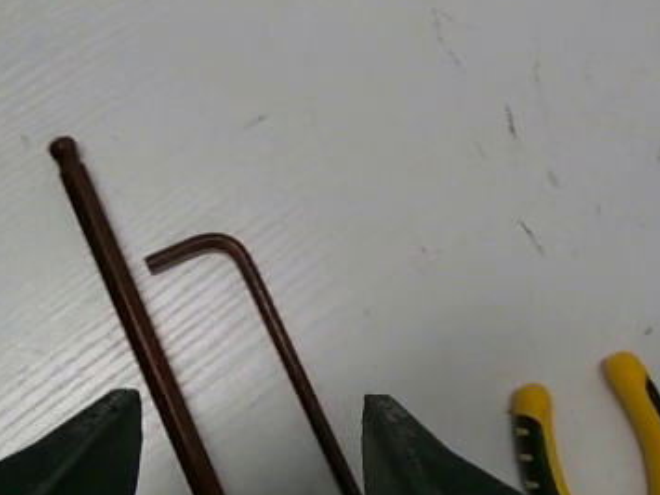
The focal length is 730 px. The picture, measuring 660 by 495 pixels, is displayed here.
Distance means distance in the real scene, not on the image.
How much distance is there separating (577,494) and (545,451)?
28mm

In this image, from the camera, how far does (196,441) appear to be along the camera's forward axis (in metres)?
0.24

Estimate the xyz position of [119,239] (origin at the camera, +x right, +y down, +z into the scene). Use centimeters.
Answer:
(-7.4, -0.3, 25.4)

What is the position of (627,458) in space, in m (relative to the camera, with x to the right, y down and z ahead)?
(0.108, 0.077, 0.266)

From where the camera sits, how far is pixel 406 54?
28.8 cm

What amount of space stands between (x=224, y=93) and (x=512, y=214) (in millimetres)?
116

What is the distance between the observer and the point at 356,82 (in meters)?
0.28

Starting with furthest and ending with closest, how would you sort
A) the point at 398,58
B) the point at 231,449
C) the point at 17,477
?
the point at 398,58 > the point at 231,449 > the point at 17,477

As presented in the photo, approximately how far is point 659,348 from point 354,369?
116mm

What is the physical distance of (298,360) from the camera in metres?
0.26

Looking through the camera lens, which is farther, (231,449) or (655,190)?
(655,190)

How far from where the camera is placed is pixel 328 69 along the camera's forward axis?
0.28 m

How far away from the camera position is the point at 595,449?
0.869 ft

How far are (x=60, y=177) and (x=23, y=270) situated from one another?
35 mm

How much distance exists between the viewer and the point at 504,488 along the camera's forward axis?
9.3 centimetres

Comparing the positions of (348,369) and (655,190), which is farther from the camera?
(655,190)

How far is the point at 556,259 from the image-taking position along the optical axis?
0.916ft

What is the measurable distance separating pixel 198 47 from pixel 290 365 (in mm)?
122

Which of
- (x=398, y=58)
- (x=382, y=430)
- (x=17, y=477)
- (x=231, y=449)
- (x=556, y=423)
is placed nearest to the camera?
(x=17, y=477)

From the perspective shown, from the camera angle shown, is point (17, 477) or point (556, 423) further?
point (556, 423)

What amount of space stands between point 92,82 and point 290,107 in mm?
73

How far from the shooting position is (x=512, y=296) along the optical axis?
27.3 centimetres

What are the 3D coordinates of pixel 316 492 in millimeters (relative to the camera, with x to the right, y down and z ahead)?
(-4, 84, 245)
